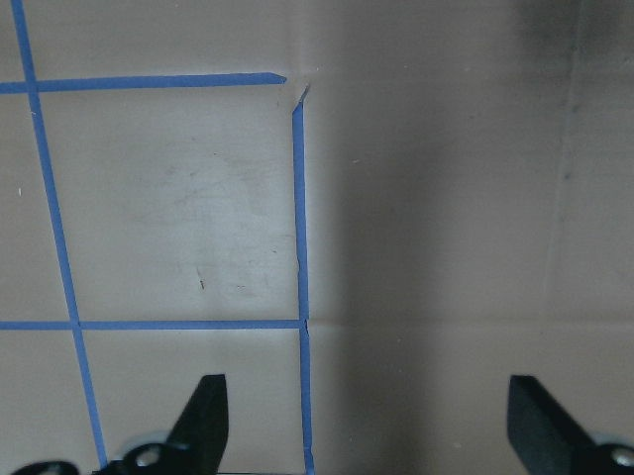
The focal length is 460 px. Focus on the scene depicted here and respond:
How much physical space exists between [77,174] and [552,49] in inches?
16.95

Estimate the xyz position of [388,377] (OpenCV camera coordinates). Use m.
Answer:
(0.065, 0.145, 0.479)

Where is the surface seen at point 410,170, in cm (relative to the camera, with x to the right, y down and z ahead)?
(7.7, -6.0, 41.7)

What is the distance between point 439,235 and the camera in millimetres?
434

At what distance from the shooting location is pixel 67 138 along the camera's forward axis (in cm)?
41.6

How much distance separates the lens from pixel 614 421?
0.489 meters

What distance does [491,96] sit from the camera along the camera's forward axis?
39.7 cm

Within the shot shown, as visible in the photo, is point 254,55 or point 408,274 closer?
point 254,55

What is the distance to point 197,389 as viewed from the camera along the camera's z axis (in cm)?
12.5

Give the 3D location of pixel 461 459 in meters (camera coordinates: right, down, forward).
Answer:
(0.149, 0.245, 0.507)

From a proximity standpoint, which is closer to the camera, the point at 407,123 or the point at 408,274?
the point at 407,123

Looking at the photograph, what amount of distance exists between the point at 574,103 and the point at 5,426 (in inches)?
26.18

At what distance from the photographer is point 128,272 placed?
0.452m

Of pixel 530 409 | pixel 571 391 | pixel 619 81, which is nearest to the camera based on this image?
pixel 530 409

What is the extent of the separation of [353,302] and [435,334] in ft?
0.295

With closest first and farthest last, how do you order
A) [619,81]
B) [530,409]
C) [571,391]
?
[530,409] < [619,81] < [571,391]

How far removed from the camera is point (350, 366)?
0.476 metres

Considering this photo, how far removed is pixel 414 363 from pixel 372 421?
0.266 feet

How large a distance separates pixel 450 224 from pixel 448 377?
165 millimetres

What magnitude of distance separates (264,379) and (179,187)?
0.703 feet

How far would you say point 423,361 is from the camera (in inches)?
18.61

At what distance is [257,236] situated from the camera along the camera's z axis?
43.8cm

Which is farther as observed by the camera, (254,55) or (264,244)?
(264,244)
